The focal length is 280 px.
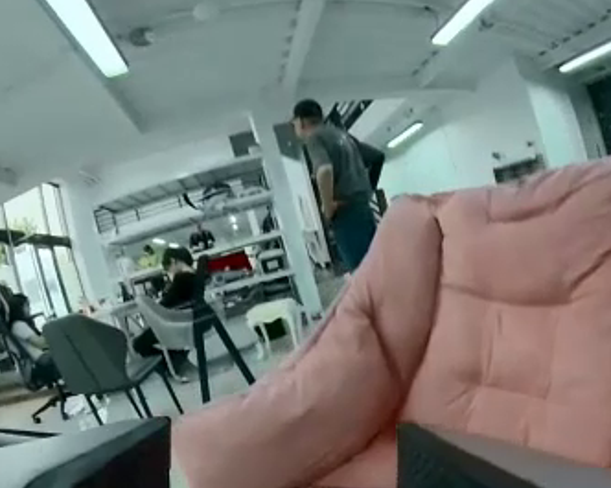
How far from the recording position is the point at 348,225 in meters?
1.63

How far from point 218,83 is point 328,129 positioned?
2075 millimetres

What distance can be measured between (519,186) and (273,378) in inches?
20.36

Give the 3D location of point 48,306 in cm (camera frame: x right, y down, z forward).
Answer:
(-389.0, 81.9, 316.7)

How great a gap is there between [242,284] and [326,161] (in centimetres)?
176.7

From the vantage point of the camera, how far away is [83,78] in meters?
1.84

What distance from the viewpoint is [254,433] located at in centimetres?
32.5

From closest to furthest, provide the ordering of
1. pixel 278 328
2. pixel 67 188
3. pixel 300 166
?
pixel 278 328
pixel 67 188
pixel 300 166

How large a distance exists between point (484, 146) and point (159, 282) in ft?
15.83

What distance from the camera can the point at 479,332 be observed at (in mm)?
406

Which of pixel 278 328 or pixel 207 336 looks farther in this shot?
pixel 278 328

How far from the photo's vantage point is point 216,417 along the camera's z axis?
0.34 m

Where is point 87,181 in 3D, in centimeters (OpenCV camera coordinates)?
(-303.3, -98.8, 329.4)

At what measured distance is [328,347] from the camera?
0.46m

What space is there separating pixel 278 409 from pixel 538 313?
1.368 feet

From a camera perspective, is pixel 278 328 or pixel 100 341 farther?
pixel 278 328

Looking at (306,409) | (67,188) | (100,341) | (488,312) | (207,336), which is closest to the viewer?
(306,409)

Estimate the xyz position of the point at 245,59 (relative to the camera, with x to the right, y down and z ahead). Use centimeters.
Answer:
(-58.5, -194.5, 268.2)

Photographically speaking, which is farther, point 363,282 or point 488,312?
point 363,282

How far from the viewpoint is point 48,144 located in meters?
2.38

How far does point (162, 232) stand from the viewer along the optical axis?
2915 millimetres

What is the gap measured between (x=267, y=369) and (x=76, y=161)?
10.617 feet

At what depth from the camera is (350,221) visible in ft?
5.35
